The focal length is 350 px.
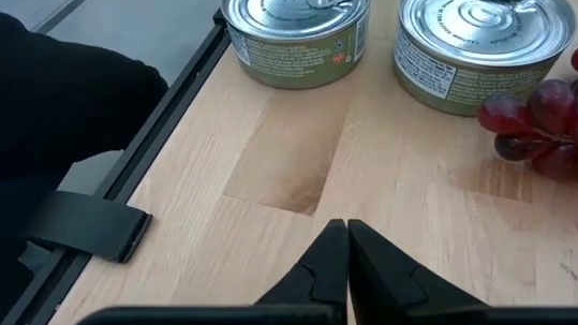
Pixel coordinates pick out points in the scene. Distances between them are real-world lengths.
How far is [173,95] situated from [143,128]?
2.7 centimetres

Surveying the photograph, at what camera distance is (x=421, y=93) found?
0.18m

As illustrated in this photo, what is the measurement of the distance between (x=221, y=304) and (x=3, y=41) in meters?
0.68

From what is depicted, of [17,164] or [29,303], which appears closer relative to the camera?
[29,303]

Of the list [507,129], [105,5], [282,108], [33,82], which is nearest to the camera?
[507,129]

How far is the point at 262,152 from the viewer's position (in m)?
0.18

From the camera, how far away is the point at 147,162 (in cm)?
19.0

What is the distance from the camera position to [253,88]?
212 millimetres

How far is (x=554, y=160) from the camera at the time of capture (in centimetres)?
14.4

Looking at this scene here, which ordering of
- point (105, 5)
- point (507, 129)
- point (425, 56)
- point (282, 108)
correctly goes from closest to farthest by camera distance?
point (507, 129), point (425, 56), point (282, 108), point (105, 5)

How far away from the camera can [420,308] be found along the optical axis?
5.4cm

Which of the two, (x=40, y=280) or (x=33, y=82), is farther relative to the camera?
(x=33, y=82)

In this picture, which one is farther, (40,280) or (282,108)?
(282,108)

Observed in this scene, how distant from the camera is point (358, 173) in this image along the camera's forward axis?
0.557ft

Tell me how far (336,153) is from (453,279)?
7.9 centimetres

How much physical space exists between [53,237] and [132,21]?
1.78 meters

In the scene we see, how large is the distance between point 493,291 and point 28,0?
7.892 ft

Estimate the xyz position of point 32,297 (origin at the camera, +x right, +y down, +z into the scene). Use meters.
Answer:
(-0.109, 0.058, 0.153)

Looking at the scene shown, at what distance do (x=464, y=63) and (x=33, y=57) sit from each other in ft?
2.25

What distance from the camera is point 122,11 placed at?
1747mm

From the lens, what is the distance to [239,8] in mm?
200

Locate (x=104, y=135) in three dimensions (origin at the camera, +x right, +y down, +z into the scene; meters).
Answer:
(-0.343, -0.049, 0.676)

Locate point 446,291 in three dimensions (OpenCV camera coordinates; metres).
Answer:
(0.028, 0.023, 0.061)
